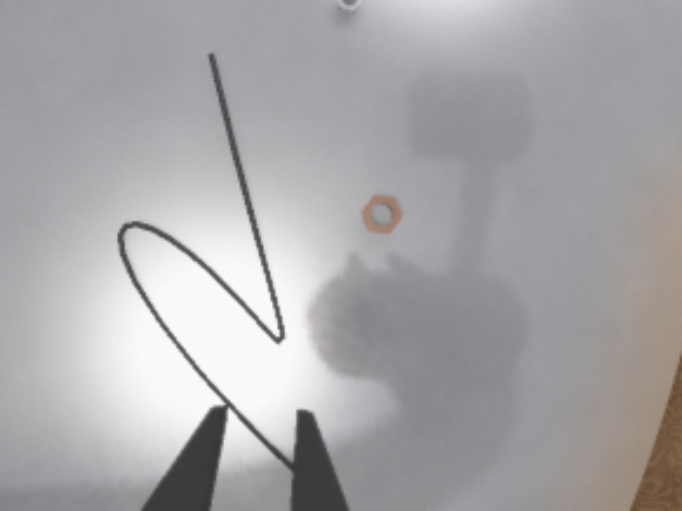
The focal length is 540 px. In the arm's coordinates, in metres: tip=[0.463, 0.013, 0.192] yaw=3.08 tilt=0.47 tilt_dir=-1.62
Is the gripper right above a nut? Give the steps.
Nut: pixel (393, 210)
Where the gripper would land: (295, 320)
Gap right in the picture ≈ 0.051 m
Gap up in the picture ≈ 0.060 m
Picture right, in the arm's axes = (cos(yaw), sin(yaw)) = (cos(3.08), sin(3.08)) = (-0.998, 0.062)
Picture up, in the arm's axes = (-sin(yaw), cos(yaw)) = (-0.062, -0.998)
Move = gap right × picture right + gap up × picture up = 0.051 × (-0.998, 0.062) + 0.060 × (-0.062, -0.998) = (-0.055, -0.057) m
Target = tip + move = (0.463, 0.013) + (-0.055, -0.057) = (0.408, -0.044) m
Distance to move = √((-0.055)² + (-0.057)²) = 0.079 m
Lined up (within 0.02 m)? 0.079 ≥ 0.02, so no
